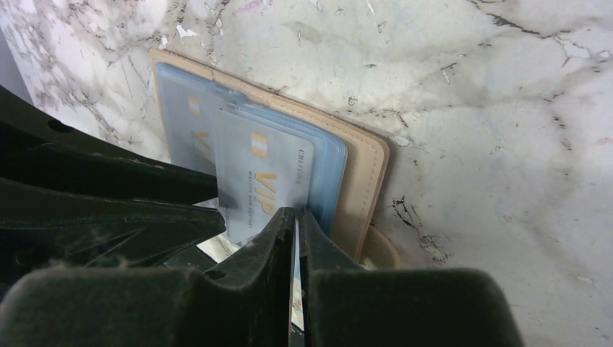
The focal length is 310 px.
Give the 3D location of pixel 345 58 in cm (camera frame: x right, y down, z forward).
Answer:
(1.3, -4.1, 11.1)

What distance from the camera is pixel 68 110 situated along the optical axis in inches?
15.05

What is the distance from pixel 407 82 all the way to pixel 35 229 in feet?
0.502

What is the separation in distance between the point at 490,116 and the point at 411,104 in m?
0.023

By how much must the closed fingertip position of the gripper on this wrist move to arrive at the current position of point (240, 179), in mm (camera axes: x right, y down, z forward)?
(-30, -16, 13)

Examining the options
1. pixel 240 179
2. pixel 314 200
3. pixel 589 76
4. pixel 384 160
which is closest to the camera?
pixel 589 76

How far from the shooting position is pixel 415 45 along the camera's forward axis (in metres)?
0.094

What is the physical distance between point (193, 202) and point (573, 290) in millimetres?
169

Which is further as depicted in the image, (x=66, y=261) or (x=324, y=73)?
(x=66, y=261)

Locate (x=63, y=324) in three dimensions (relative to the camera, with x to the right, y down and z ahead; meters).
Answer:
(-0.024, 0.015, 0.030)

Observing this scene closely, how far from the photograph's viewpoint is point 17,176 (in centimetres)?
13.8

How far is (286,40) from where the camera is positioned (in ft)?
0.409

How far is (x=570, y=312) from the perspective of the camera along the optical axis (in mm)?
94

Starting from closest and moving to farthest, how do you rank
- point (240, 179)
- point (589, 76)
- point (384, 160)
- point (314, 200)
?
point (589, 76) → point (384, 160) → point (314, 200) → point (240, 179)

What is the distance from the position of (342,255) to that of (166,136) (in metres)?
0.158

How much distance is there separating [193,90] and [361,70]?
0.318 ft

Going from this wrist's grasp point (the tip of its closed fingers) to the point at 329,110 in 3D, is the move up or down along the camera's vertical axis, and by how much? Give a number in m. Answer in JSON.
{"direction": "up", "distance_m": 0.044}

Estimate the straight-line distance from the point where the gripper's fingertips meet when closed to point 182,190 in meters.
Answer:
0.067

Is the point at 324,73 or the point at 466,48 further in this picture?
the point at 324,73

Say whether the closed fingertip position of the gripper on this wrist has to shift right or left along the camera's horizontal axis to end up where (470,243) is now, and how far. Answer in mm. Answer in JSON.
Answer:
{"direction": "right", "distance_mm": 61}

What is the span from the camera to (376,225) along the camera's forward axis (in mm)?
131

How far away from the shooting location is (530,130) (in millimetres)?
83

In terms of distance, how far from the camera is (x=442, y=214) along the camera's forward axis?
0.110 meters

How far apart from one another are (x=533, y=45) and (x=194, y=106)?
0.488 ft

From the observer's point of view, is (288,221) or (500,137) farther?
(288,221)

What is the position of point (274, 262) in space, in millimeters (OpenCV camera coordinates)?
(-9, 24, 87)

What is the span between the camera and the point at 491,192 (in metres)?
0.096
